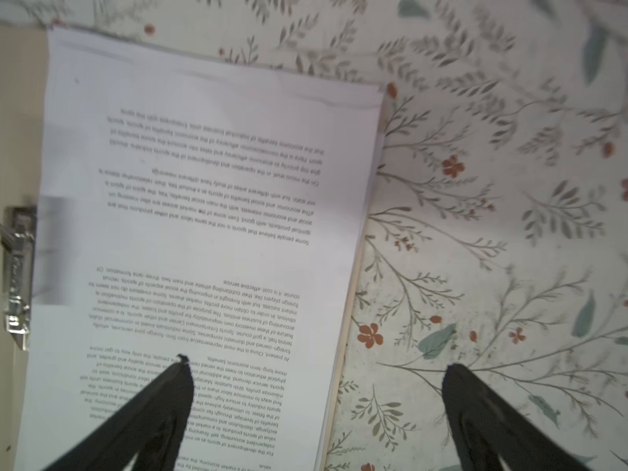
If you measured from the camera, would pixel (439, 27) or pixel (433, 433) be closer?
pixel (439, 27)

How far into the scene is pixel (470, 117), counting from the camera, in centimetres?
17.3

What's the distance to pixel (311, 149) from the camera position, in centimetres?
17.6

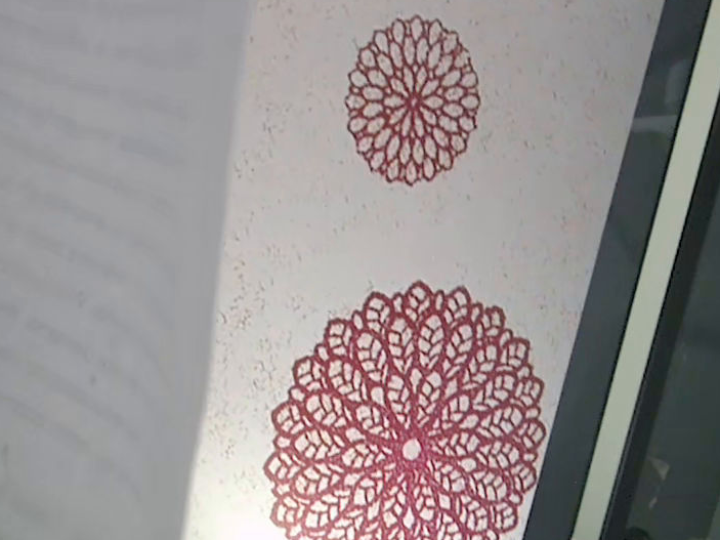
If you measured from the camera, would pixel (360, 94) or pixel (466, 370) be closer?
pixel (360, 94)

How far into the scene is pixel (507, 76), counting from the camera, in centimetres?
87.9

What's the distance to pixel (546, 1) from the camera position, in centimetres?
89.0

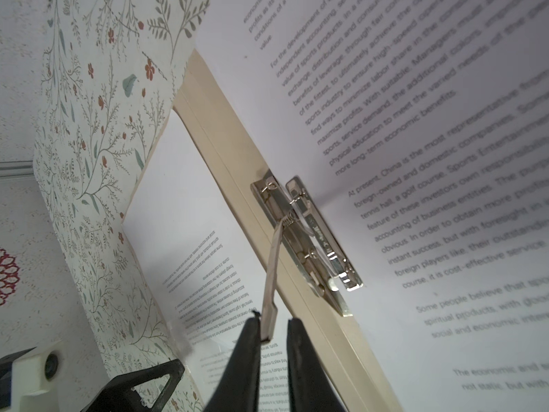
If you measured from the camera, would pixel (366, 282) or pixel (49, 44) be closer?
pixel (366, 282)

How far into the scene is pixel (196, 245), counting from the camera, in centimetres?
22.7

What's the distance to pixel (226, 46) from the camera position, in centimetres?
15.7

